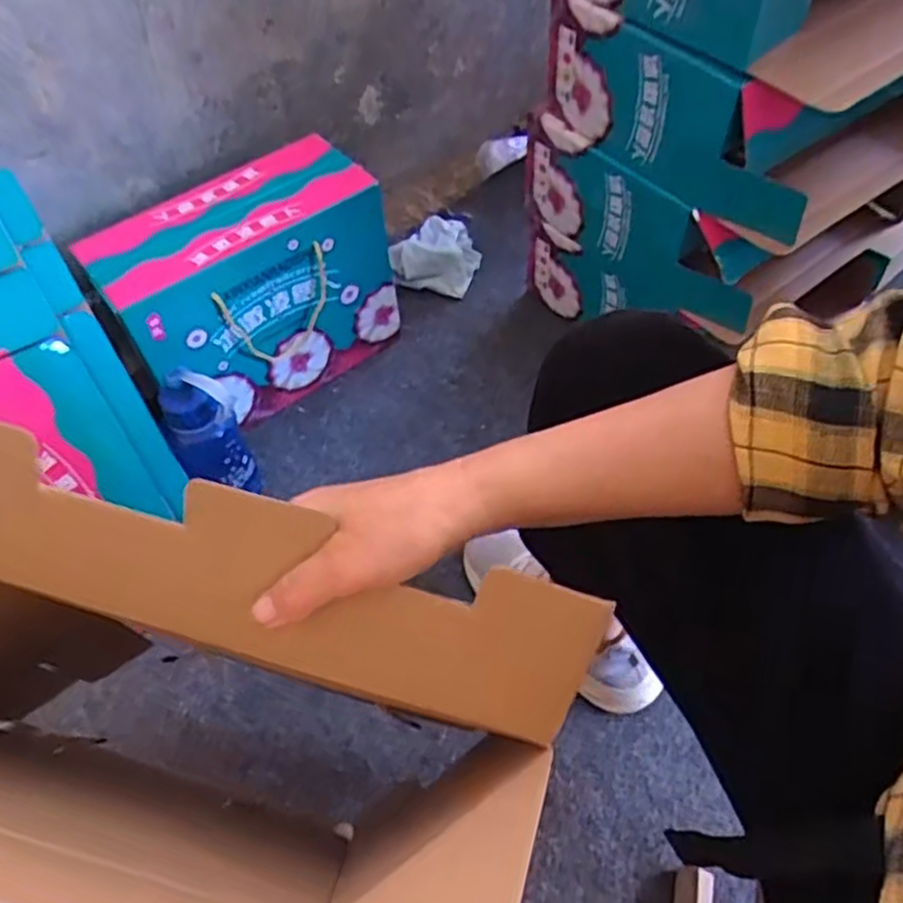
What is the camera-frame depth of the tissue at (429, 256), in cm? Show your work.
Edge pixels: (388, 256), (481, 256)
True size parallel to the image plane ≈ 14.4 cm
Apparent size = 481 - 388 = 93 px
Focal length ≈ 750 px
Distance = focal length × true size / apparent size = 750 × 14.4 / 93 = 116.1 cm
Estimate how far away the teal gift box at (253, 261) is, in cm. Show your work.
Edge pixels: (110, 312), (380, 189)
True size parallel to the image plane ≈ 38.5 cm
Apparent size = √((380 - 110)² + (312 - 189)²) = 297 px
Distance = focal length × true size / apparent size = 750 × 38.5 / 297 = 97.2 cm
